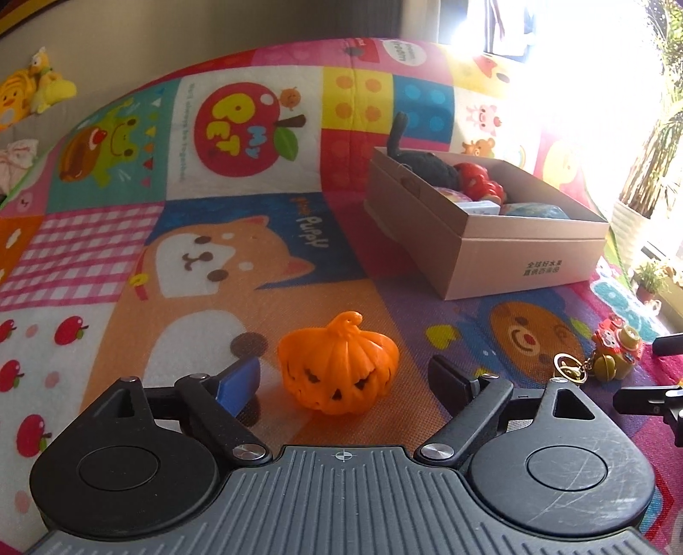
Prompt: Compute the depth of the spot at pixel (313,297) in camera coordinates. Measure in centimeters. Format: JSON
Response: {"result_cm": 22.1}

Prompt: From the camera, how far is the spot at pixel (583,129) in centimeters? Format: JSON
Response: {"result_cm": 47.8}

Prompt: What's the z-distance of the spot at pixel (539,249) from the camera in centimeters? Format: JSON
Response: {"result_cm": 21.6}

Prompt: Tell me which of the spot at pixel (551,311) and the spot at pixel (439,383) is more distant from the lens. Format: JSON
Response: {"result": "spot at pixel (551,311)"}

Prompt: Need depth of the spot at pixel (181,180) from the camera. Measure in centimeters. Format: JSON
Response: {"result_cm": 35.0}

